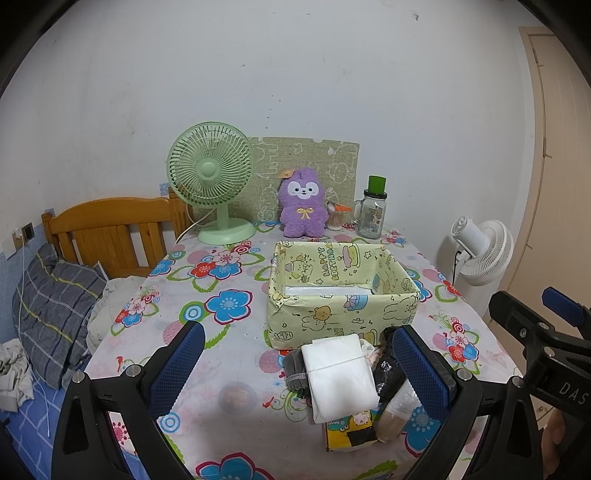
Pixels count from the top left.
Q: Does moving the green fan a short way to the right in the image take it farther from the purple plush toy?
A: no
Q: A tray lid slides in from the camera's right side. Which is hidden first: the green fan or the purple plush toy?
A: the purple plush toy
